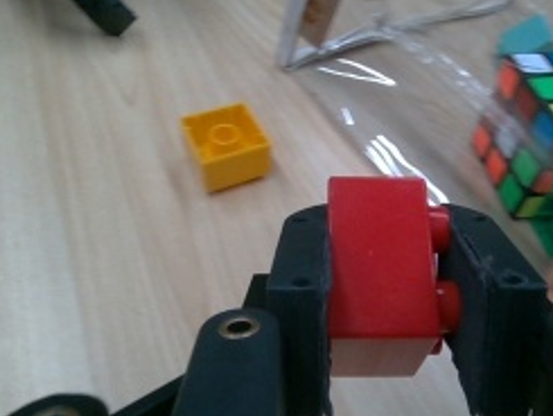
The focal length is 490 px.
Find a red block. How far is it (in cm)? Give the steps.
Location: (387, 236)
Opposite edges: (388, 179), (388, 374)
Size in pixels = 374 − 179 = 195 px
True size ≈ 3.9 cm
Depth = focal length × true size / size in pixels = 490 × 3.9 / 195 = 9.8 cm
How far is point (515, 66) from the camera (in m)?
0.22
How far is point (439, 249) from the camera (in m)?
0.10
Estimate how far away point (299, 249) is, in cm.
8.5
